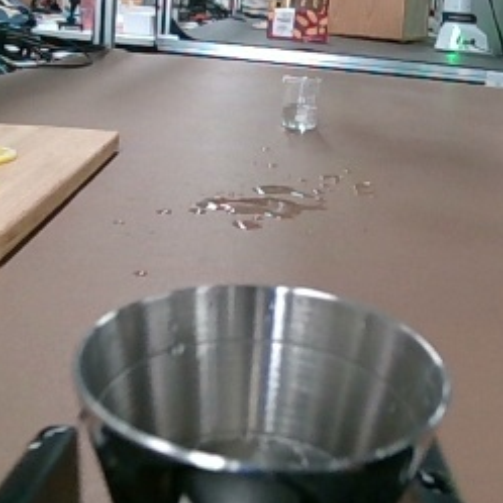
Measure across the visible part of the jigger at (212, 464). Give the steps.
Actual span: about 4.8 cm
Edge pixels: (102, 464), (417, 464)
Span in pixels = 417 - 102 = 315 px
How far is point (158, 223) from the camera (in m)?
0.540
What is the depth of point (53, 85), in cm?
116.0
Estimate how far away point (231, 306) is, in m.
0.160
